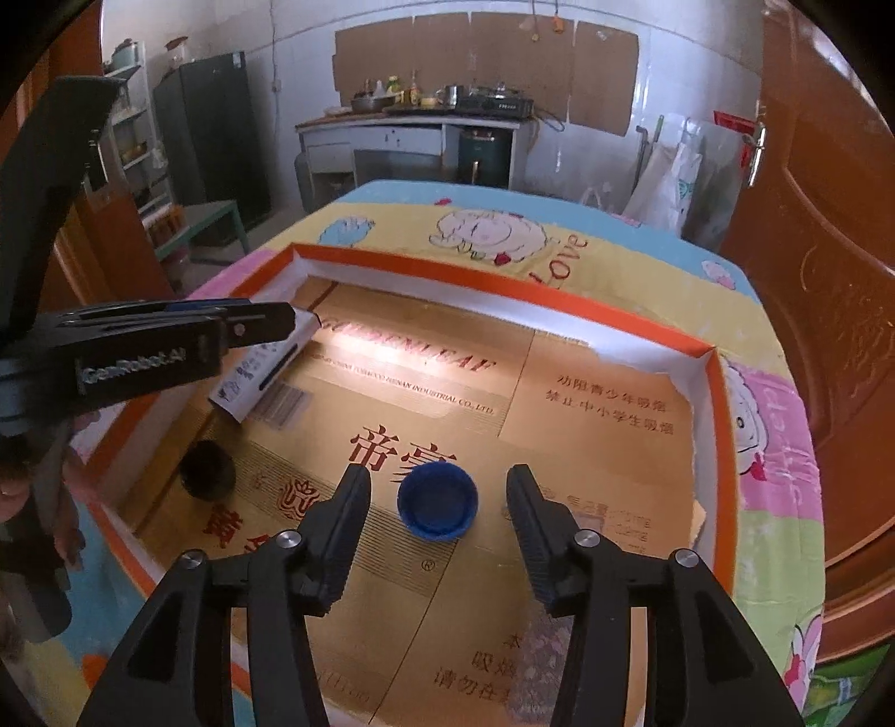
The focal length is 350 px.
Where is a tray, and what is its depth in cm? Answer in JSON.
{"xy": [721, 447], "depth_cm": 12.3}
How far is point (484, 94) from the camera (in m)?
1.120
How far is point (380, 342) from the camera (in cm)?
19.9
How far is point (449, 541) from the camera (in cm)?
12.7
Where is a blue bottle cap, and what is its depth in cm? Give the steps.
Position in the image: (438, 500)
Endpoints: (396, 501), (478, 501)
Size in pixels = 478 − 396 = 82 px
True size ≈ 3.1 cm
Depth = focal length × true size ÷ size in pixels = 350 × 3.1 ÷ 82 = 13.2 cm
